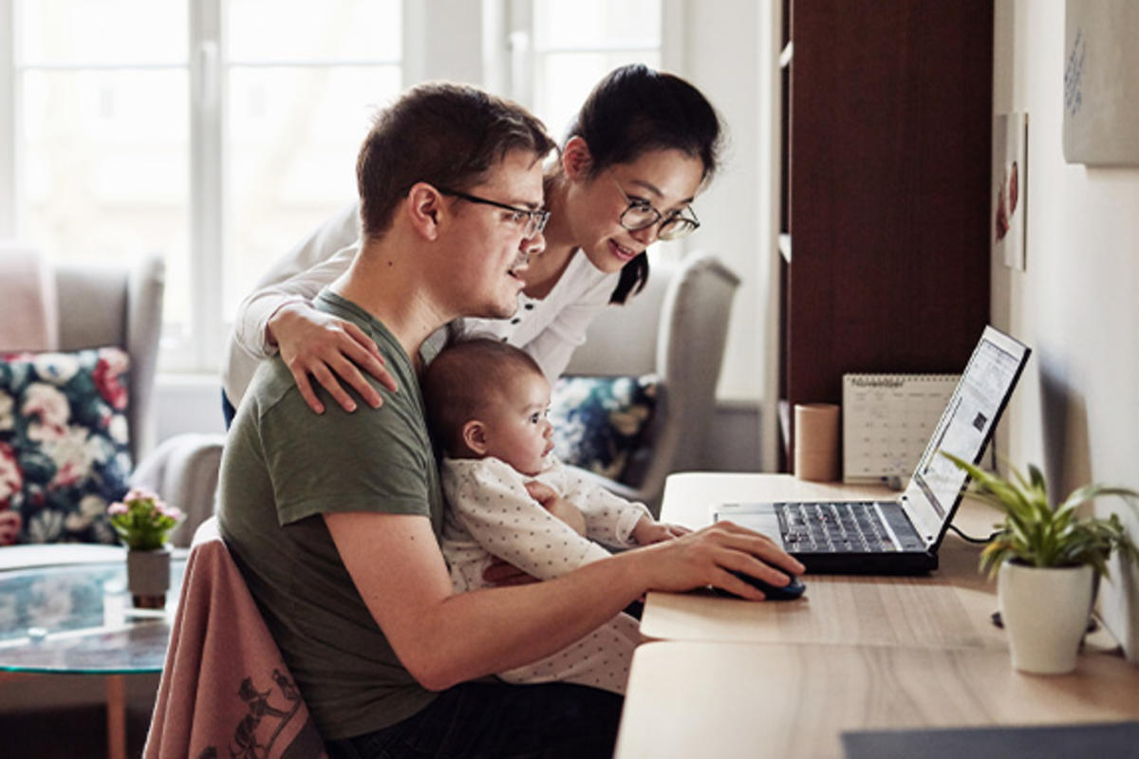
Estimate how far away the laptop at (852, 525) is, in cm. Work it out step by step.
Opposite edges: (758, 532), (1030, 348)
Physical size ~ 39.4 cm
Size in the image = sqrt((1030 - 758)**2 + (532 - 348)**2) = 328 px
Focal length ~ 1510 px
Depth = focal length * physical size / size in the image = 1510 * 39.4 / 328 = 181.4 cm
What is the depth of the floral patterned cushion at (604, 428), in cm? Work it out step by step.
Opposite edges: (549, 413), (656, 412)
Physical size ~ 26.1 cm
Size in the image = sqrt((656 - 549)**2 + (413 - 412)**2) = 107 px
Depth = focal length * physical size / size in the image = 1510 * 26.1 / 107 = 368.3 cm
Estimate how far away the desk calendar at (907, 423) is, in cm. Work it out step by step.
Opposite edges: (842, 383), (958, 383)
Physical size ~ 17.7 cm
Size in the image = 958 - 842 = 116 px
Depth = focal length * physical size / size in the image = 1510 * 17.7 / 116 = 230.4 cm
